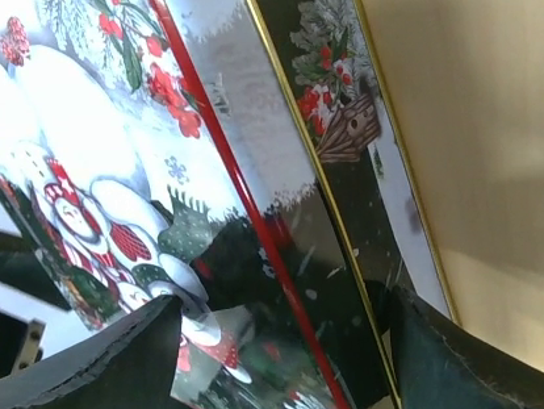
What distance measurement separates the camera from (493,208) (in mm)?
137

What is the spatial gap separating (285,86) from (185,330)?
0.094 meters

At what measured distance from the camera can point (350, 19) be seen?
0.121 m

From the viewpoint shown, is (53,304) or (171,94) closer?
(171,94)

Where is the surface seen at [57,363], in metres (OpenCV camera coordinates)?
(-0.039, 0.029, 0.094)

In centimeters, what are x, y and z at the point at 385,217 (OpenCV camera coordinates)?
(3.0, 0.3, 13.4)

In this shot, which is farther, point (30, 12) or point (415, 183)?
point (415, 183)

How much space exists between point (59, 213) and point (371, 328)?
4.64 inches

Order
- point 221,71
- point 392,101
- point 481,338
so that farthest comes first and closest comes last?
1. point 481,338
2. point 392,101
3. point 221,71

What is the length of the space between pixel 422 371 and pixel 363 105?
2.46 inches

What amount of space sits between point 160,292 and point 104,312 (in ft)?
0.240

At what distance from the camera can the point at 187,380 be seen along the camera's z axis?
0.197 m

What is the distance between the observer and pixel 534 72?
10.8 cm

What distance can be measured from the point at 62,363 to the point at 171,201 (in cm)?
4.6

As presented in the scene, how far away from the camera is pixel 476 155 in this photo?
0.131 metres

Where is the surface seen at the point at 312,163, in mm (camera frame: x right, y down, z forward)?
(9, -8, 110)

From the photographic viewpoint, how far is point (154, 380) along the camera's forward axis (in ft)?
0.398

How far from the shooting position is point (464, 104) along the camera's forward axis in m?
0.125

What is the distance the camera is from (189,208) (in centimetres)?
12.2

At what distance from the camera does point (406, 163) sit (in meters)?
0.146

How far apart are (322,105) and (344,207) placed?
0.077 feet

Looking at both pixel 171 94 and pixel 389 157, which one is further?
pixel 389 157

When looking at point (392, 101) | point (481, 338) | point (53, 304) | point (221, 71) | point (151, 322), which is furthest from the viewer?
point (53, 304)
